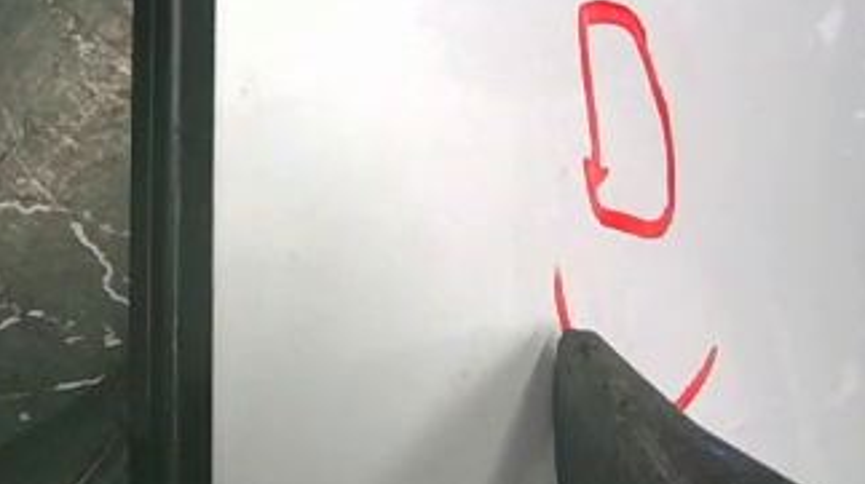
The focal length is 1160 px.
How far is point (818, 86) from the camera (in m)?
0.237
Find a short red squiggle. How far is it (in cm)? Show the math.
Pixel: (601, 14)
Opposite edges: (625, 5), (630, 233)
Size in the image = √((630 - 625)² + (233 - 5)²) = 228 px
Actual size ≈ 3.3 cm
Depth = focal length × actual size / size in the image = 1160 × 3.3 / 228 = 16.8 cm
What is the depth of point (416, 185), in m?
0.125
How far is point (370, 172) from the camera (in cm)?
11.9
